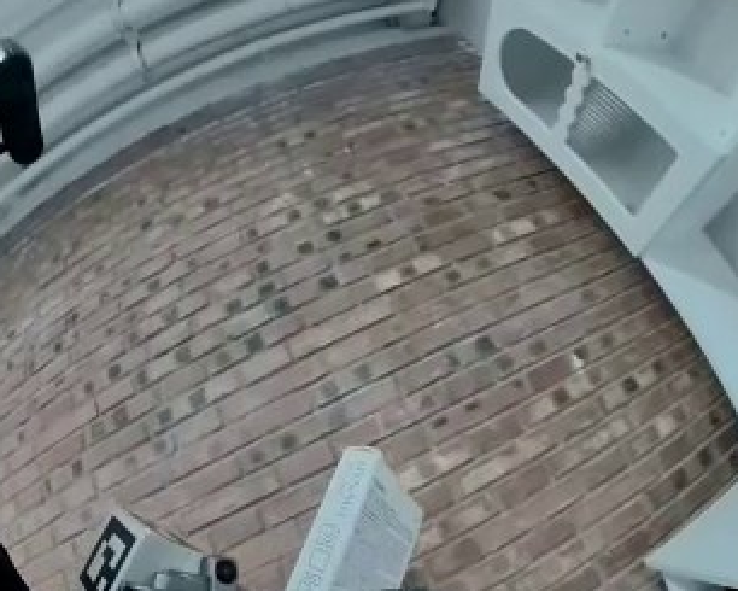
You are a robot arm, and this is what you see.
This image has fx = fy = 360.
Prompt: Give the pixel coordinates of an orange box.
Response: Can't see any orange box

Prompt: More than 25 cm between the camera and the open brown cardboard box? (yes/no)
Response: Not in this picture

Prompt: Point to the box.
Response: column 348, row 531

